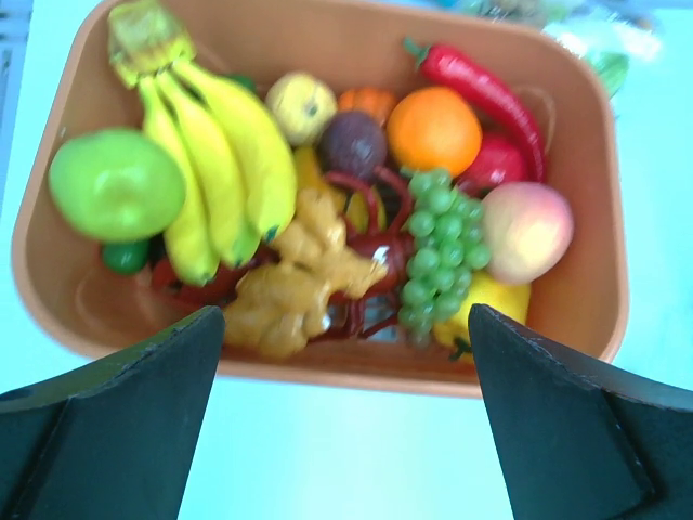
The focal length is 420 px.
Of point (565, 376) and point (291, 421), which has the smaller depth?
The nearer one is point (565, 376).
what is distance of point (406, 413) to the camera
Roughly 39.2 cm from the viewpoint.
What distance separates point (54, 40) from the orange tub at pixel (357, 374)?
They're about 49.2 cm apart.
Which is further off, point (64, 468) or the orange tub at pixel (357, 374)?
The more distant is the orange tub at pixel (357, 374).
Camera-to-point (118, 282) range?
Point (118, 282) sits about 33.4 cm away.
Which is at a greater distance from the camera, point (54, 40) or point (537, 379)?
Point (54, 40) is deeper.
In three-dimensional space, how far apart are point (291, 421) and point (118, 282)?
About 18.9 cm.
